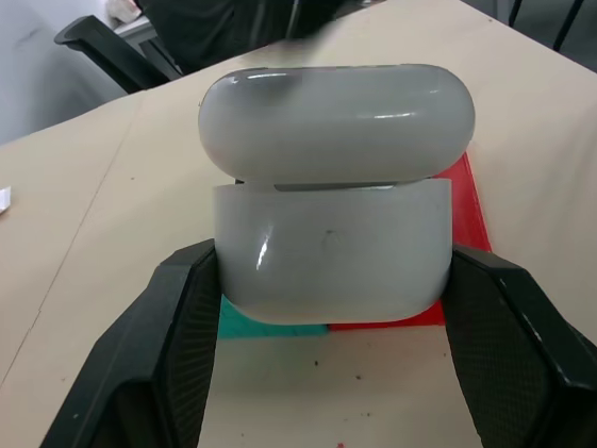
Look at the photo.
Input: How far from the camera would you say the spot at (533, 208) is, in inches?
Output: 8.3in
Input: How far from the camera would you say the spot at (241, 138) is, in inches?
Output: 3.0in
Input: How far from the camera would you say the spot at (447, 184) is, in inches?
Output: 3.4in
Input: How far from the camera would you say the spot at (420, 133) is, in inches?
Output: 3.0in
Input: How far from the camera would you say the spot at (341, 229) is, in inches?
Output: 3.2in
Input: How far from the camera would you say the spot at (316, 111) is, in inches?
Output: 3.0in
